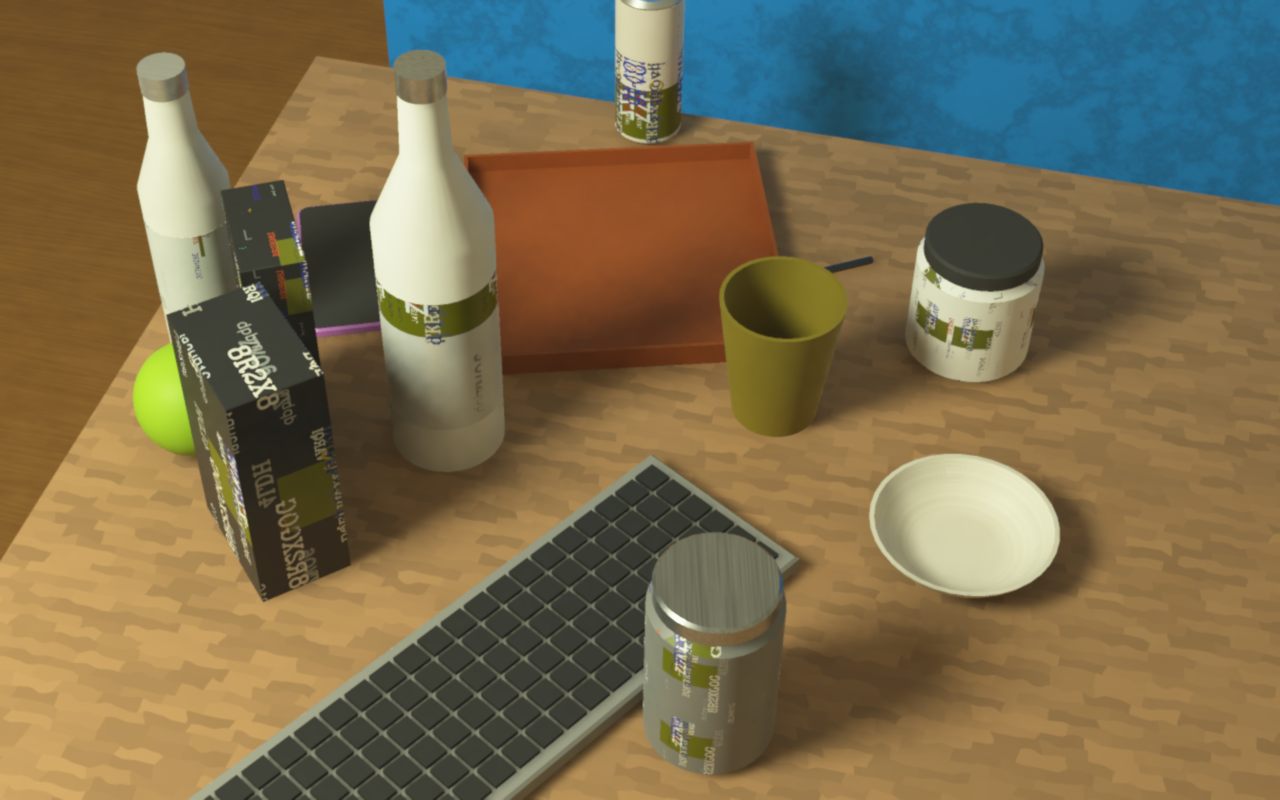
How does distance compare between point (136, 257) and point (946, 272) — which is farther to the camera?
point (136, 257)

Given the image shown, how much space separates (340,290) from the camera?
4.642 feet

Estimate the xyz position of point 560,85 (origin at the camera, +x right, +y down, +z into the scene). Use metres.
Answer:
(-0.075, -0.297, 1.835)

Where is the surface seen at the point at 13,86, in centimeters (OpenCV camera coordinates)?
(-99.2, -49.6, 307.7)

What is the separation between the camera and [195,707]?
1.16m

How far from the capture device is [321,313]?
4.583ft

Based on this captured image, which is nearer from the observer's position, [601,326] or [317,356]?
[317,356]

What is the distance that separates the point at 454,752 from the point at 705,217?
0.53 meters

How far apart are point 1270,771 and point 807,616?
0.29m

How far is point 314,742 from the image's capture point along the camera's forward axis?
1123mm

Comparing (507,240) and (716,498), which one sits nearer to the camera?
(716,498)

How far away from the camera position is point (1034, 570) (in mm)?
1217

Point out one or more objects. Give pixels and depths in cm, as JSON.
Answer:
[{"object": "box", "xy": [261, 438], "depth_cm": 112.6}, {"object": "jar", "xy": [713, 652], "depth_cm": 104.8}]

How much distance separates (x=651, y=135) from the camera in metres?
1.54

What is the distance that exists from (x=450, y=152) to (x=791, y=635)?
362 millimetres

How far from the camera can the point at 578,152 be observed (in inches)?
59.83

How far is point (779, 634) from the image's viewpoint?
1.07 metres

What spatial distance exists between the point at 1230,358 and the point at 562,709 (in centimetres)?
56.9
